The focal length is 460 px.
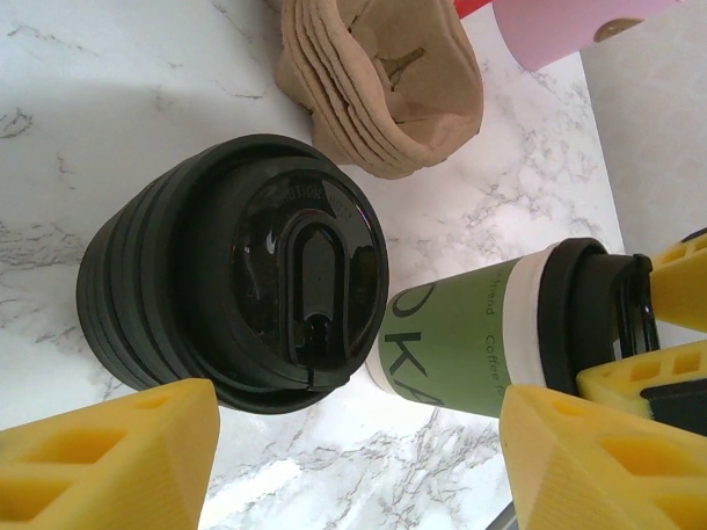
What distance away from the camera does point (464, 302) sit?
0.686ft

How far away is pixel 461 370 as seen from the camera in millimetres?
201

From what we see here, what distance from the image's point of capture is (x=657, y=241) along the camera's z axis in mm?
629

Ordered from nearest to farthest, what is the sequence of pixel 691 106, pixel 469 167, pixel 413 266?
pixel 413 266, pixel 469 167, pixel 691 106

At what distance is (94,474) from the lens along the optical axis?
5.9cm

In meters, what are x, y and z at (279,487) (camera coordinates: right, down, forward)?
(-0.035, 0.105, 0.213)

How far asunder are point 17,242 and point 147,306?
0.081m

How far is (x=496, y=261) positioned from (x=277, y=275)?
284 mm

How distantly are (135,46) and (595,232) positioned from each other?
0.514 meters

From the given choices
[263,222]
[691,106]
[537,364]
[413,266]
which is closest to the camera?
[263,222]

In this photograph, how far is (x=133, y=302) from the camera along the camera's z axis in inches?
4.82

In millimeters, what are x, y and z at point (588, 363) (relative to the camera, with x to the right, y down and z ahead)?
(86, 36, 164)

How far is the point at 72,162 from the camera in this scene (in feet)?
0.576

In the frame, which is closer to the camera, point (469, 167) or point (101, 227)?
point (101, 227)

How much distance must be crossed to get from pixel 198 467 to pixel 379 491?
7.65 inches

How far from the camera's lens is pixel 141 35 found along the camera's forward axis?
0.202 metres

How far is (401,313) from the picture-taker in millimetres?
241

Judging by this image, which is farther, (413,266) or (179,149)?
(413,266)

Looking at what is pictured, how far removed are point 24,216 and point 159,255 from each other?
0.086 m

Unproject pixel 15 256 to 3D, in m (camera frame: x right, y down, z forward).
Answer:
(-0.119, -0.003, 0.159)

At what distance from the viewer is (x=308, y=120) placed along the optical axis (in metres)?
0.259

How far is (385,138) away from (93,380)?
0.152 metres

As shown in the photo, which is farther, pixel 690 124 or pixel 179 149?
pixel 690 124
